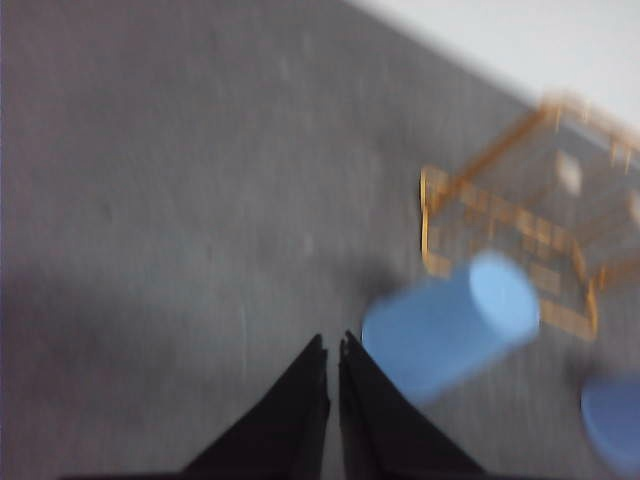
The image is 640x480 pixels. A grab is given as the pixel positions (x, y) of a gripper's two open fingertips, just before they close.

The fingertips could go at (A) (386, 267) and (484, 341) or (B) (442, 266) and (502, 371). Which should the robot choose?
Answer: B

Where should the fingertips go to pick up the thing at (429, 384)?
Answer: [[433, 267], [506, 366]]

